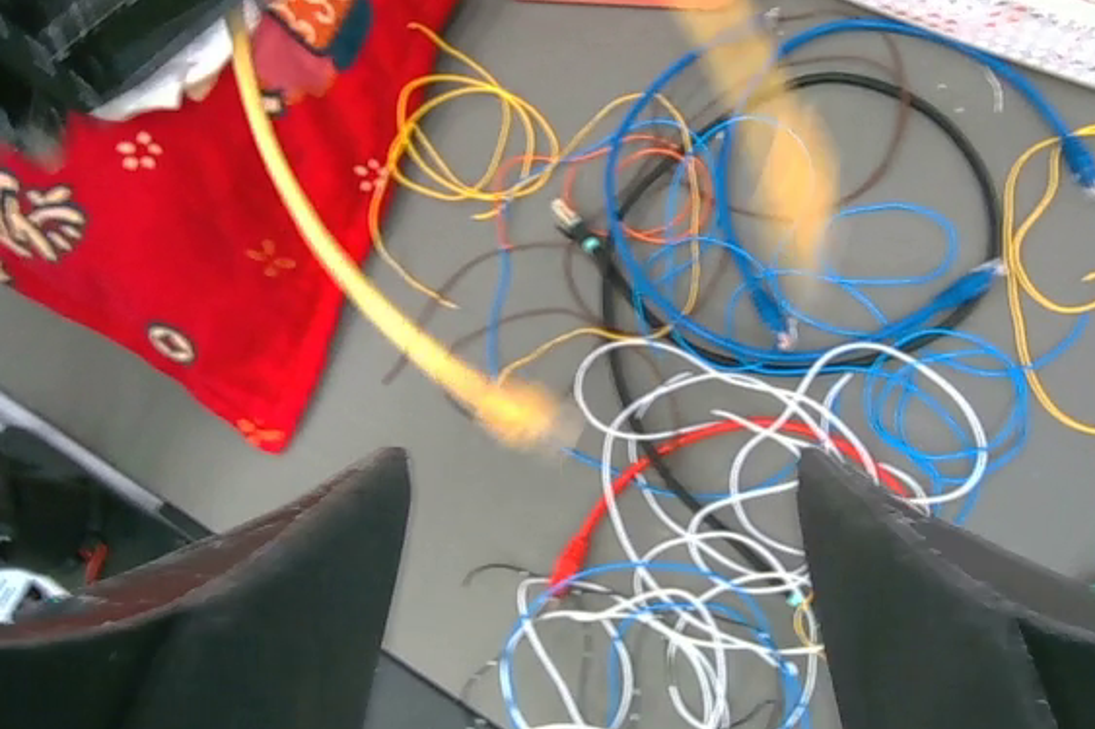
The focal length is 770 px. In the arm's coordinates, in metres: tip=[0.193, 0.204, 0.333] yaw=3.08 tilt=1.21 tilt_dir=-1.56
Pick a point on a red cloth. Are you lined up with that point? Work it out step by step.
Red cloth: pixel (158, 242)
Where the gripper would land, going straight down: (714, 569)
Offset right in the picture ≈ -0.337 m
Offset up in the picture ≈ 0.196 m
Picture right, in the arm's axes = (cos(yaw), sin(yaw)) = (cos(3.08), sin(3.08)) = (-0.998, 0.062)
Picture up, in the arm's axes = (-sin(yaw), cos(yaw)) = (-0.062, -0.998)
Move = offset right × picture right + offset up × picture up = -0.337 × (-0.998, 0.062) + 0.196 × (-0.062, -0.998) = (0.324, -0.217) m
Target = tip + move = (0.193, 0.204) + (0.324, -0.217) = (0.517, -0.013) m
Length of the move = √(0.324² + (-0.217)²) = 0.390 m
Lined up (within 0.02 m)? 0.390 ≥ 0.02, so no
